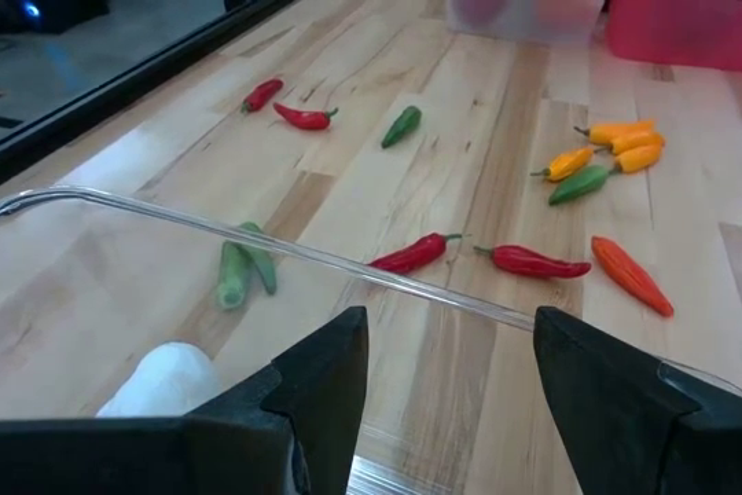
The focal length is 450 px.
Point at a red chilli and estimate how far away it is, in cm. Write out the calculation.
Location: (518, 260)
Endpoints: (474, 249), (582, 275)
Size in pixels = √((582 - 474)² + (275 - 249)²) = 111 px
Real size ≈ 6.5 cm
Depth = focal length × real size / size in pixels = 450 × 6.5 / 111 = 26.4 cm
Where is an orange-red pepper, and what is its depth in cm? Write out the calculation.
Location: (628, 274)
Endpoints: (592, 239), (669, 316)
Size in pixels = √((669 - 592)² + (316 - 239)²) = 109 px
Real size ≈ 5.9 cm
Depth = focal length × real size / size in pixels = 450 × 5.9 / 109 = 24.4 cm
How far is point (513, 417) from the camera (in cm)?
20.1
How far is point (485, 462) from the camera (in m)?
0.19
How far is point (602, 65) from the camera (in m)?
0.48
